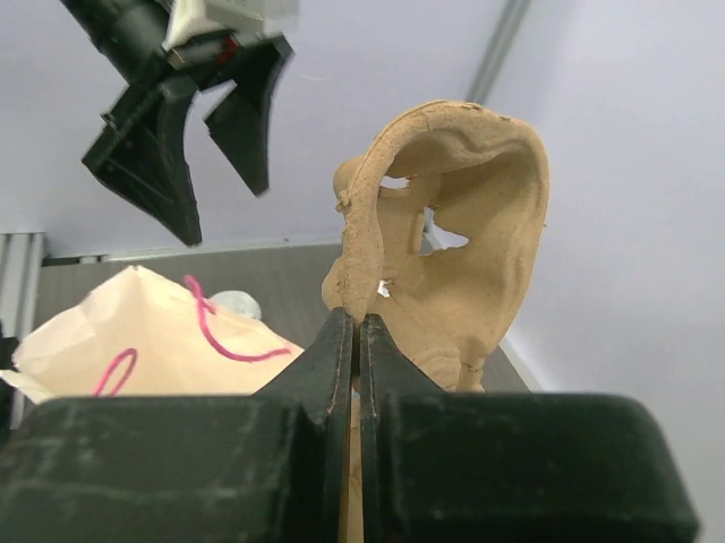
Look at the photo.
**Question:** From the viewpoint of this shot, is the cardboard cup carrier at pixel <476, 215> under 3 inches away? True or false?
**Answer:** False

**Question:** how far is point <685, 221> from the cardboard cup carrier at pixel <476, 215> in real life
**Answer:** 19.8 inches

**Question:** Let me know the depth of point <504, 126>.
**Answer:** 5.6 inches

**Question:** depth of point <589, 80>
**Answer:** 25.1 inches

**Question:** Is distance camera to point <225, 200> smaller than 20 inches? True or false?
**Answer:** False

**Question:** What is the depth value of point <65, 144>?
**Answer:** 24.7 inches

